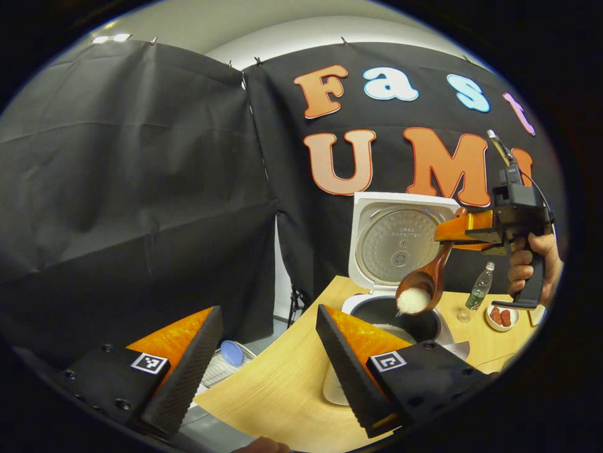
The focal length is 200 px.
1. From the viewpoint of this shot, is the white rice cooker @ (396,251) under 700 millimetres away?
Yes.
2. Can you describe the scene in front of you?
My two black and orange jaws are in the foreground, facing a light wooden table with kitchen items on it. A person's hand holds another gripper that is carrying a brown ladle with something white in it. Black curtains hang behind, with large colourful letters on the right-hand side.
3. Can you see whether the surface at (418,155) or the surface at (229,289) is farther from the camera?
The surface at (229,289).
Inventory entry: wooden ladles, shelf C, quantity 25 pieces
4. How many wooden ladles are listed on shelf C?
The entry lists 25 wooden ladles on shelf C.
5. So how far away from us is the surface at (332,193) in this picture?
About 874 millimetres.
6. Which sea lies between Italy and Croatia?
The Adriatic Sea lies between Italy and Croatia.
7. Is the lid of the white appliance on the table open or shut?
Open.
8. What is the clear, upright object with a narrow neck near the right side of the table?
A bottle.
